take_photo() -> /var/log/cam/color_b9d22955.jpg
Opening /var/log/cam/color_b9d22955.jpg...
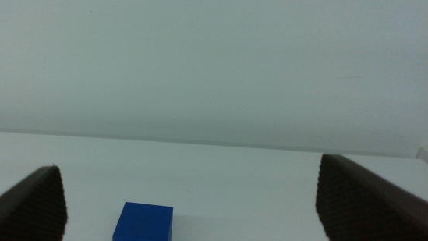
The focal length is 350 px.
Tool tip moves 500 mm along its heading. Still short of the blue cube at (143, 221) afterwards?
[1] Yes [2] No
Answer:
2
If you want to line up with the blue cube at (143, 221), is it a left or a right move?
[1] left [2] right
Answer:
1
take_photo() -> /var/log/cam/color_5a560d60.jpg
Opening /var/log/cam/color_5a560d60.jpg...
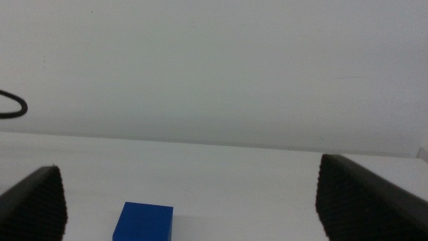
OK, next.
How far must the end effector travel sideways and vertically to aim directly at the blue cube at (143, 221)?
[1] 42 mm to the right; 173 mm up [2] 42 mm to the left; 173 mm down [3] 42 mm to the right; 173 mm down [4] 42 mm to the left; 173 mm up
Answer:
2
